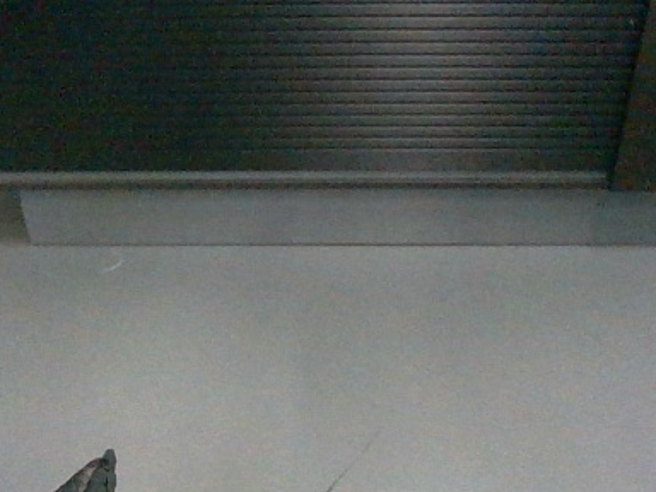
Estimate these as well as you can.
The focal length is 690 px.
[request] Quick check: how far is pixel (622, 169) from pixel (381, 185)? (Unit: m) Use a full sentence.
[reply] The direct distance between pixel (622, 169) and pixel (381, 185) works out to 0.46 meters.
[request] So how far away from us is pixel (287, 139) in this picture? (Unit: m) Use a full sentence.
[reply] In this image, the depth of pixel (287, 139) is roughly 1.35 meters.
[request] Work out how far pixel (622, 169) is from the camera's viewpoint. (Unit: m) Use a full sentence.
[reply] From the lens, pixel (622, 169) is about 1.34 meters away.
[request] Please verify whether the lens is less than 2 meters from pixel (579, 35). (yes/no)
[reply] yes
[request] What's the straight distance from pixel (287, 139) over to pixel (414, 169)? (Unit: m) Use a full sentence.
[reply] distance from pixel (287, 139) to pixel (414, 169) is roughly 0.25 meters
